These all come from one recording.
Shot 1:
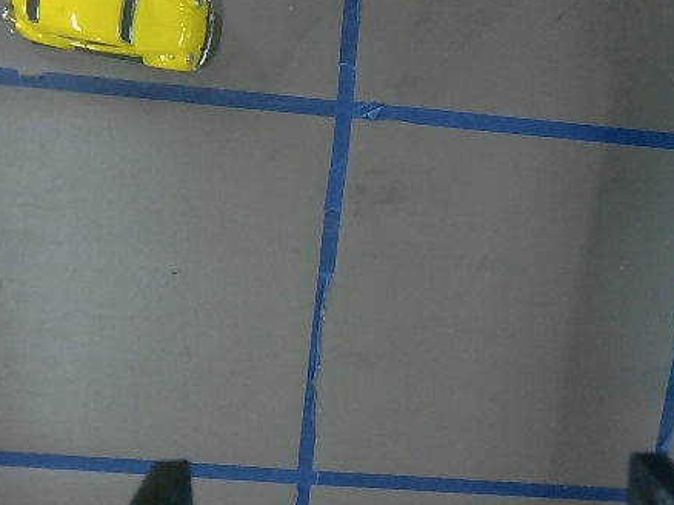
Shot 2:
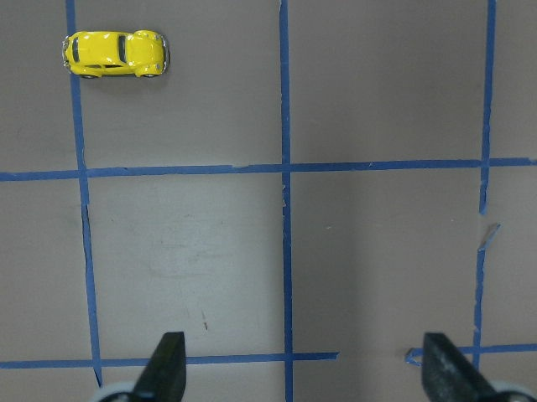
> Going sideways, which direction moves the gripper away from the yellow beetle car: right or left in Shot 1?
right
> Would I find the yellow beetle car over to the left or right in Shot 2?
left
